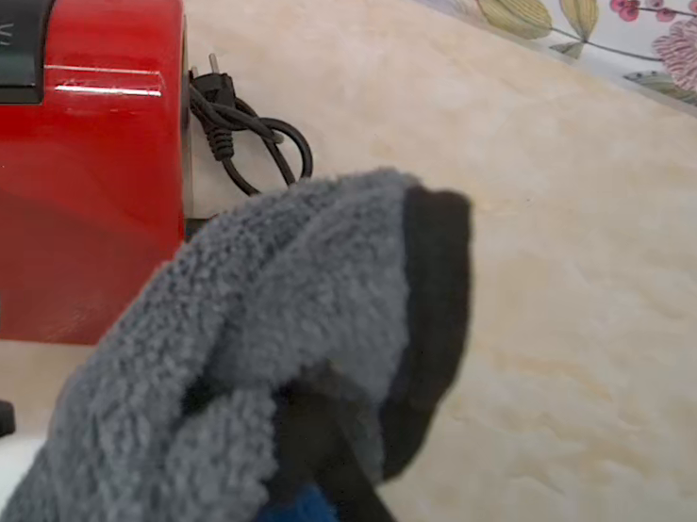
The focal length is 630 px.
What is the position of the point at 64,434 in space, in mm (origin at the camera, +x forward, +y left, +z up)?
(72, 33, -20)

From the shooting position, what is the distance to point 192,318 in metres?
0.082

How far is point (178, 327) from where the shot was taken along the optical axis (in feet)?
0.265

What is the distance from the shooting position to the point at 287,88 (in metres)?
0.495

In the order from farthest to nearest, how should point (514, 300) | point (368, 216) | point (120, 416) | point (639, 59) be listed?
point (639, 59), point (514, 300), point (368, 216), point (120, 416)

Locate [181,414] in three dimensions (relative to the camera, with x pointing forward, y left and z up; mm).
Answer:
(78, 20, -18)

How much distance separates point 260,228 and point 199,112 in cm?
36.7

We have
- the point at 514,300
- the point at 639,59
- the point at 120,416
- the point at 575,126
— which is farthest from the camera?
the point at 639,59

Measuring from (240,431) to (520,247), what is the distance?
1.332 feet

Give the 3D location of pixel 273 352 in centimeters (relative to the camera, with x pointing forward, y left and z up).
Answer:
(8.6, 1.0, -1.1)

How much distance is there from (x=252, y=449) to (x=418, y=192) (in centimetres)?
4.2

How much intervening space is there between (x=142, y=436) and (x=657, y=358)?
41.8 cm

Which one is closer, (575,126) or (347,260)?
(347,260)

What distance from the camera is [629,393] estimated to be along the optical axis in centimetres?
43.3

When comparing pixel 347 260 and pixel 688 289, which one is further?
pixel 688 289

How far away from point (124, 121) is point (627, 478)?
316 millimetres

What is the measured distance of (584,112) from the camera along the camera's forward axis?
52.8cm

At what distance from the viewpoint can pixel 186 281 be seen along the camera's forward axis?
8.6cm

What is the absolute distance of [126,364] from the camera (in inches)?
3.00

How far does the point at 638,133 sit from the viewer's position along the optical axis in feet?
1.725

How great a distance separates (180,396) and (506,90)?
48.7 cm

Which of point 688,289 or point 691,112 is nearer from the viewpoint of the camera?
point 688,289

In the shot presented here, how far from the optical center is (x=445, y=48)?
54.1cm
